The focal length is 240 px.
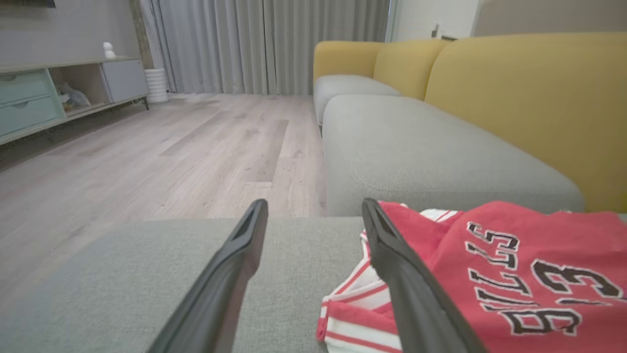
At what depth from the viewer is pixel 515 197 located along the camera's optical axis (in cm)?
50.1

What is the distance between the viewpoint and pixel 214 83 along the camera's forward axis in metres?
3.219

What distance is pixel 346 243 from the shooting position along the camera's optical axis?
288 mm

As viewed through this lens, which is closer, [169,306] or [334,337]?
[334,337]

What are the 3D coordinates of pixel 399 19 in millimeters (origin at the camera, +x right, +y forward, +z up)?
(935, 2576, 1850)

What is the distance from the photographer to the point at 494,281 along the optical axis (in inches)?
8.78

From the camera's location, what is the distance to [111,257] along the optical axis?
0.268 meters

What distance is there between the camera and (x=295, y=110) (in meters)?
2.515

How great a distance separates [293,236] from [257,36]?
3.396 metres

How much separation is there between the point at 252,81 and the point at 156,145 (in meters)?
2.066

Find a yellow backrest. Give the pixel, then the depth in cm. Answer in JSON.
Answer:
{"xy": [529, 108], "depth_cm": 73.2}

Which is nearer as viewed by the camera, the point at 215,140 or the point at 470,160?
the point at 470,160

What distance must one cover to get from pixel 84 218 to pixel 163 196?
0.283 m

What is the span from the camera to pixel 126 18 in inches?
93.65

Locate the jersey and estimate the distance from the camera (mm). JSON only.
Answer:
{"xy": [514, 255], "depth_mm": 252}

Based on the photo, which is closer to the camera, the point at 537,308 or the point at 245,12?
the point at 537,308

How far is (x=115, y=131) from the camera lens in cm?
176.4

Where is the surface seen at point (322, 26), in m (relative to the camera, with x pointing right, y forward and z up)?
(0.105, 2.963, 2.020)

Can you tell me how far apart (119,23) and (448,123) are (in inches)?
125.17
